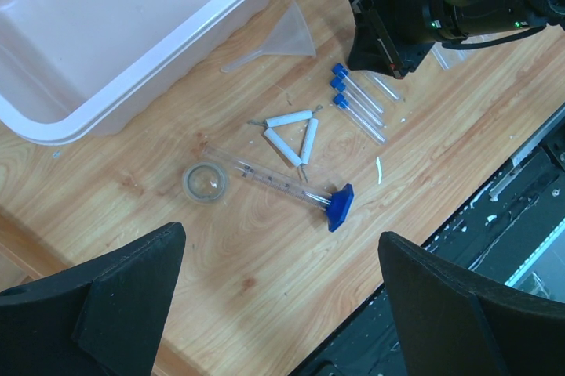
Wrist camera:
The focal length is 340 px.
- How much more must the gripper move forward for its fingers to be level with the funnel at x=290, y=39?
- The fingertips would draw even with the funnel at x=290, y=39 after a forward move of 29.3 centimetres.
